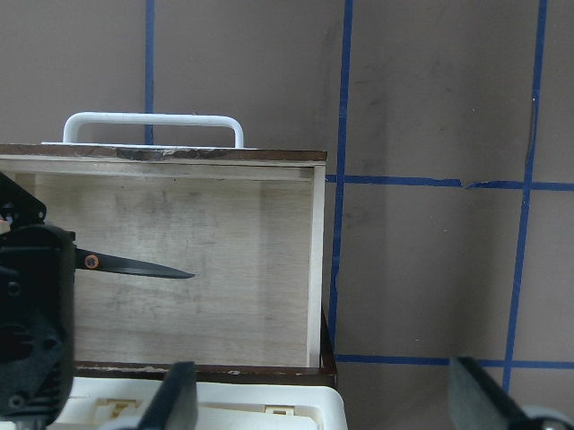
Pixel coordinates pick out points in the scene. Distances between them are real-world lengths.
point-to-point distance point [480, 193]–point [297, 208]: 257 mm.
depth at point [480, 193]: 524 mm.
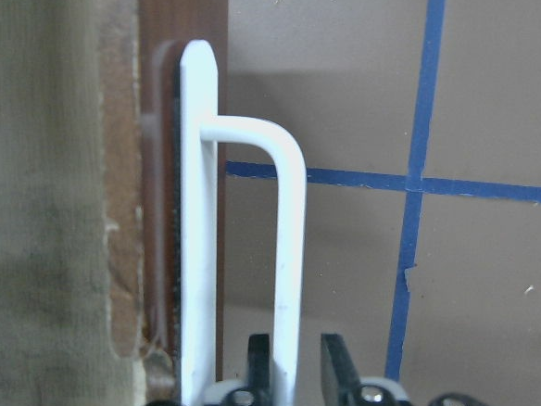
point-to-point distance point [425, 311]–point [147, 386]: 197 mm.
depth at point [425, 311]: 279 mm.
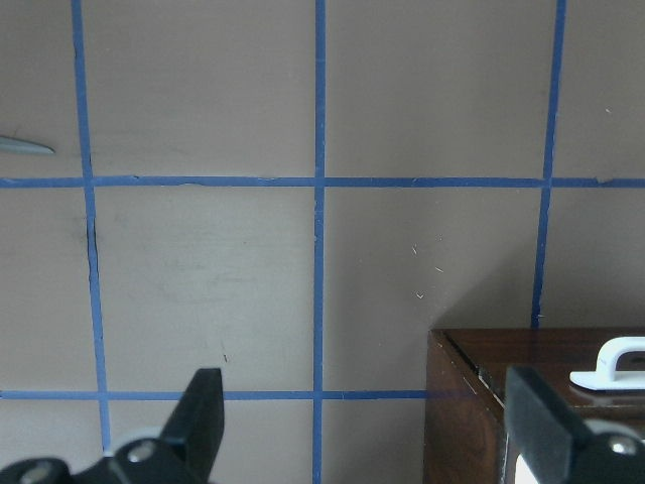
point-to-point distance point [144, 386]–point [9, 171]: 268 mm.
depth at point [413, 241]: 498 mm.
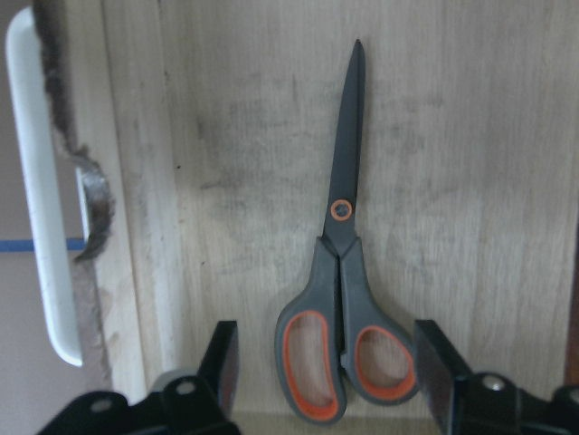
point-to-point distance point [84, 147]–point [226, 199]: 83 mm.
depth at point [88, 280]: 163 mm.
